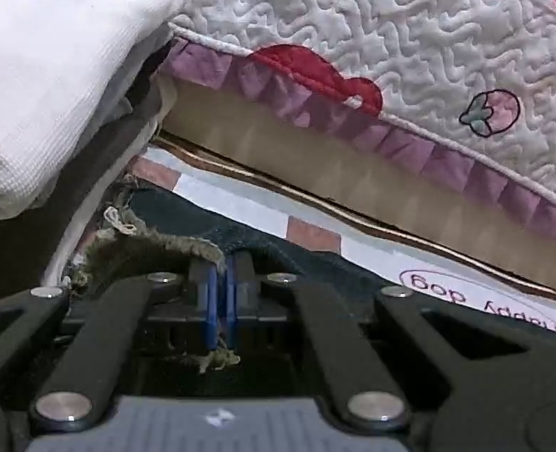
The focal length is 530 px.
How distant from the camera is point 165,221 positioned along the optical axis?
19.81 inches

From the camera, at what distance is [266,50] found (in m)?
0.59

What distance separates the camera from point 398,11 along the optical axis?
22.10 inches

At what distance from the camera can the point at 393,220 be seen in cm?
69.5

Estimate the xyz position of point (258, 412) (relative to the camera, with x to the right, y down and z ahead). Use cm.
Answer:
(-0.2, 2.4, 6.6)

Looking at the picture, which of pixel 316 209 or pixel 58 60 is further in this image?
pixel 316 209

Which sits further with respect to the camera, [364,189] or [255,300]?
[364,189]

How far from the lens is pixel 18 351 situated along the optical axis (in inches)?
2.81

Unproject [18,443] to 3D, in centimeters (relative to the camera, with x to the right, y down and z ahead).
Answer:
(-3.1, 2.8, 5.7)

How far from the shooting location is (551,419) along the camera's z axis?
5.8 cm

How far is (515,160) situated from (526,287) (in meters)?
0.20

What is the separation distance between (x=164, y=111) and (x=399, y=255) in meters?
0.34

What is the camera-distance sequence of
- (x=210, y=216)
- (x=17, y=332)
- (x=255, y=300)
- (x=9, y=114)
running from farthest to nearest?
(x=210, y=216) > (x=9, y=114) > (x=255, y=300) > (x=17, y=332)

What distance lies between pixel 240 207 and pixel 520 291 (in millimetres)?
415

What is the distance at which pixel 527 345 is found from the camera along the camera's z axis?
73 millimetres

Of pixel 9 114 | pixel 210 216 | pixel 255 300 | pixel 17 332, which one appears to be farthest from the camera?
pixel 210 216

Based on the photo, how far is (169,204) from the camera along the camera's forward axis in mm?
529

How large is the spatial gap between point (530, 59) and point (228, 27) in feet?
1.20

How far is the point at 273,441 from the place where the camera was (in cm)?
6.2

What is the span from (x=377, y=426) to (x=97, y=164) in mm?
377

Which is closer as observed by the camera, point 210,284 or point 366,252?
point 210,284

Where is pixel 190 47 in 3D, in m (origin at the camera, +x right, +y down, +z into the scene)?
(-0.098, -0.201, 0.572)

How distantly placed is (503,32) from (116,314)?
603 millimetres
